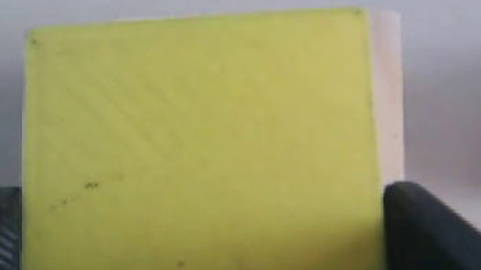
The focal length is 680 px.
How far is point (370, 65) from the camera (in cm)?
10.8
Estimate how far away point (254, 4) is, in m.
0.262
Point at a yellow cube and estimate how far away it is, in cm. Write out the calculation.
Position in the image: (205, 241)
Edges: (25, 201), (379, 201)
Size in pixels = 379 - 25 = 354 px
Physical size ≈ 5.7 cm
Distance = focal length · physical size / size in pixels = 680 · 5.7 / 354 = 10.9 cm
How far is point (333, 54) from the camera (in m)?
0.109
